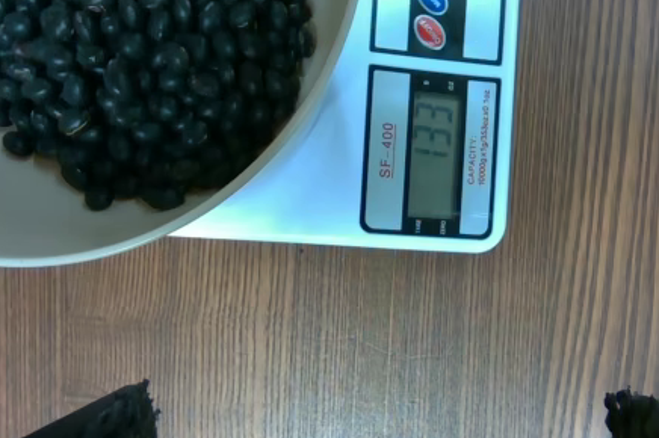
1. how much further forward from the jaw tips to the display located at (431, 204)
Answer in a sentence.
The approach depth from the fingertips to the display is about 11.8 cm.
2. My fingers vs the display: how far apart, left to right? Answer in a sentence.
Laterally, the display lies away from the gripper tips by 1.6 cm right.
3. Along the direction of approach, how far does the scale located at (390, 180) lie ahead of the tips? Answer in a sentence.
The along-axis distance from the fingertips to the scale works out to 12.0 cm.
